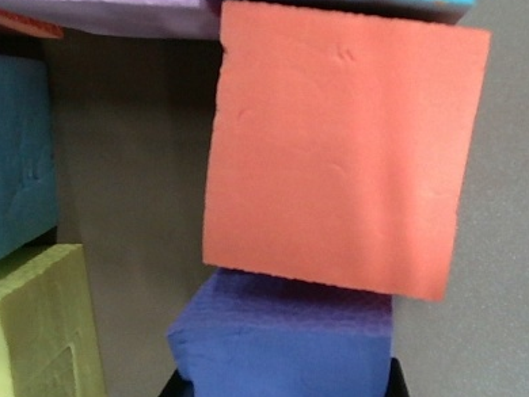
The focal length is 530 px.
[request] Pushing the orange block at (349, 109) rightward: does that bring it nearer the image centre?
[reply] no
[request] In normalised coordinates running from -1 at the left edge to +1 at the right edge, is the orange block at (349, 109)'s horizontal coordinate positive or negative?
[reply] positive
